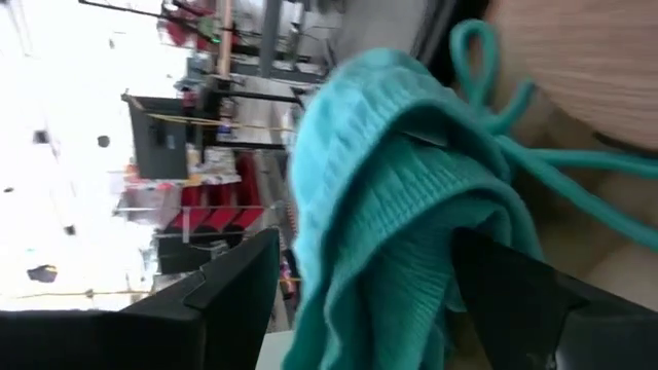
- What is the lateral distance, with direction, from the gripper tips to the turquoise garment seen at column 405, row 150? Roughly is fine.
- 1 centimeter right
- What's the distance from my viewpoint to the turquoise garment seen at column 405, row 150? Roughly is fine.
- Roughly 9 centimeters
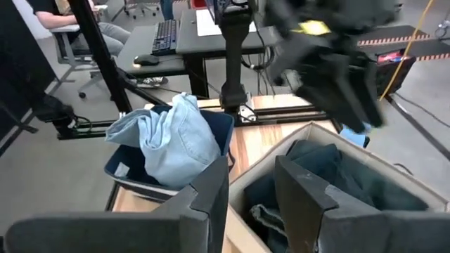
- What is the lateral distance, with direction, from the gripper tips to the turquoise garment seen at column 172, row 135? Roughly is fine.
- 14 centimeters left
- What's the distance from my viewpoint to the turquoise garment seen at column 172, row 135? Roughly is fine.
- Roughly 53 centimeters
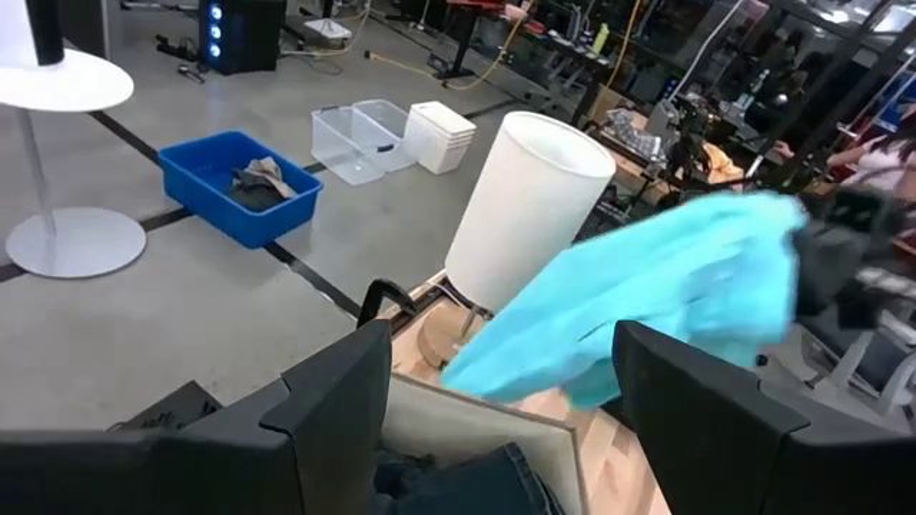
- What is the lateral distance, with direction, from the gripper tips to the turquoise garment seen at column 689, row 272? Roughly is fine.
- 17 centimeters right
- What's the distance from my viewpoint to the jeans seen at column 491, row 485? Roughly is fine.
- Roughly 48 centimeters
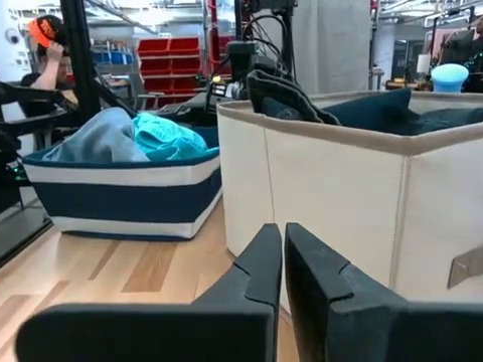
- What is the lateral distance, with direction, from the gripper tips to the turquoise garment seen at column 168, row 142? Roughly is fine.
- 14 centimeters left
- What's the distance from my viewpoint to the turquoise garment seen at column 168, row 142? Roughly is fine.
- Roughly 53 centimeters
